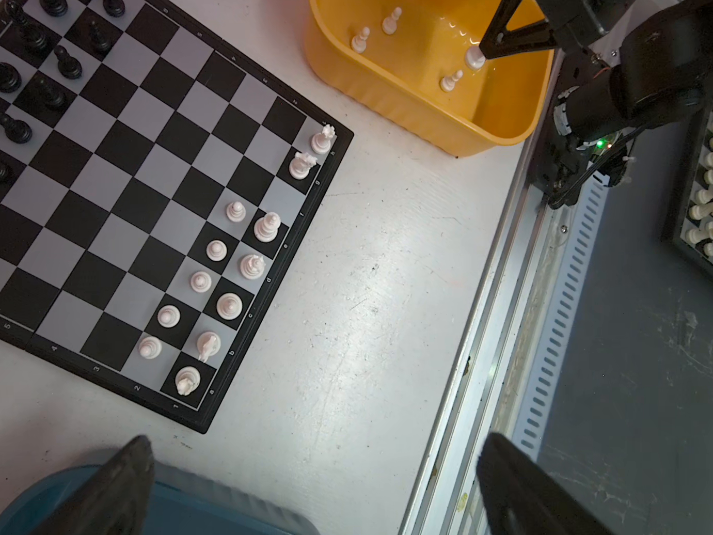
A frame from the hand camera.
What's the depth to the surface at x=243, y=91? 294 mm
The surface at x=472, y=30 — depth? 409 mm
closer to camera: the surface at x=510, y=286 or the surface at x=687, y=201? the surface at x=510, y=286
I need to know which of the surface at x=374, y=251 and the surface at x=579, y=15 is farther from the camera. the surface at x=374, y=251
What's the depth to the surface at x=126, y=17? 260 mm
